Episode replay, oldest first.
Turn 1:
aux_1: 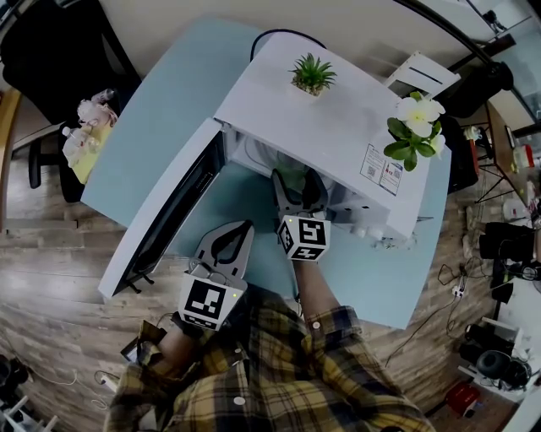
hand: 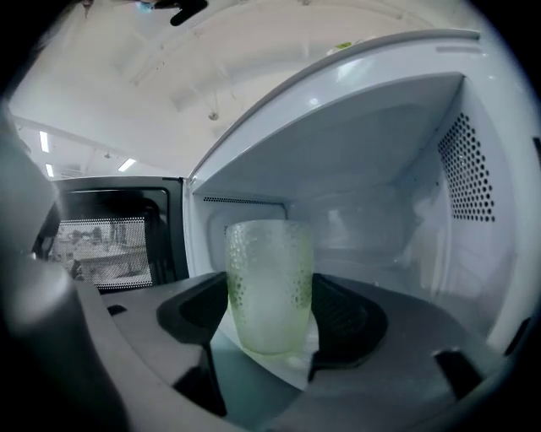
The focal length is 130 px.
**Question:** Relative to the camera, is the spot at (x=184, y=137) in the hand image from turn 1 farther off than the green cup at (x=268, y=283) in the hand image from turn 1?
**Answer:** yes

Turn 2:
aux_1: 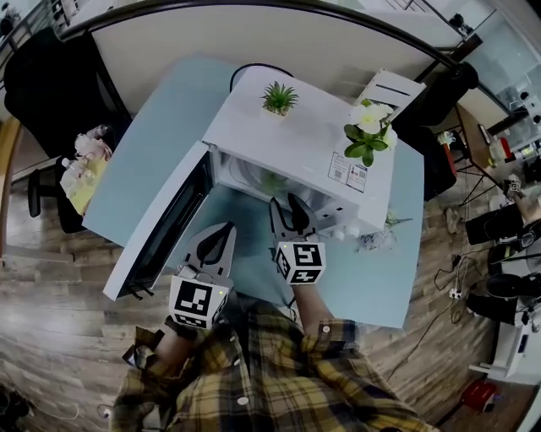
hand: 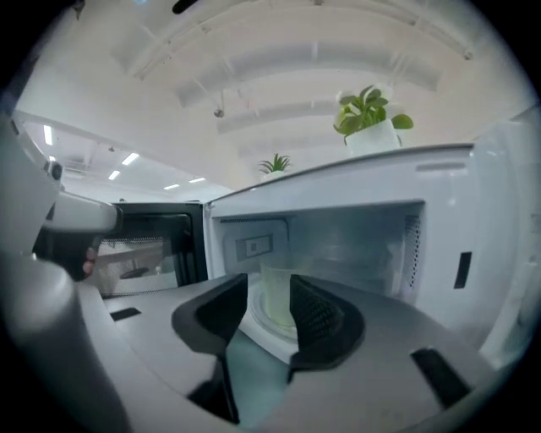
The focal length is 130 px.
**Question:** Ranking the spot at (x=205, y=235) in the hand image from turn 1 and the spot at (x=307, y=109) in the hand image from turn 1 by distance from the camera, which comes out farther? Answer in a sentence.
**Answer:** That's the spot at (x=205, y=235) in the hand image from turn 1.

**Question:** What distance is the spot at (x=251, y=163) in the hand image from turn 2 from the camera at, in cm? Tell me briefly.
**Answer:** Close to 529.4 centimetres.

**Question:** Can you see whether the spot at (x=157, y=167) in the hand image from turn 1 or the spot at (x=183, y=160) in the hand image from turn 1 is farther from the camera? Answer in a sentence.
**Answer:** I'd go with the spot at (x=183, y=160) in the hand image from turn 1.

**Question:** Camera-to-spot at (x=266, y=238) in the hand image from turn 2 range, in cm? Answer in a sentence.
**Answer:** It's 37.4 centimetres away.

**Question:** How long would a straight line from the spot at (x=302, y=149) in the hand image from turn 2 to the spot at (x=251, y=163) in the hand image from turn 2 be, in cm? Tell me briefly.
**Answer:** Looks like 222.3 centimetres.

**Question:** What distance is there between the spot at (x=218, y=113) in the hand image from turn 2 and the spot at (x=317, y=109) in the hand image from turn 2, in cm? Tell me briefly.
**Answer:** About 247.1 centimetres, straight-line.

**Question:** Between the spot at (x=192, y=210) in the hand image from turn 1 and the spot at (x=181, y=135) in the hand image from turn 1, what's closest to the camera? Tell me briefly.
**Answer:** The spot at (x=192, y=210) in the hand image from turn 1.

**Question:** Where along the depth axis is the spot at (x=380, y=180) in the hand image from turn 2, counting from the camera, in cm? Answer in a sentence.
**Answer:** The depth is 6.7 centimetres.

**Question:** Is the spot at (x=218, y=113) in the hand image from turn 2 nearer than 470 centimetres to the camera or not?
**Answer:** yes

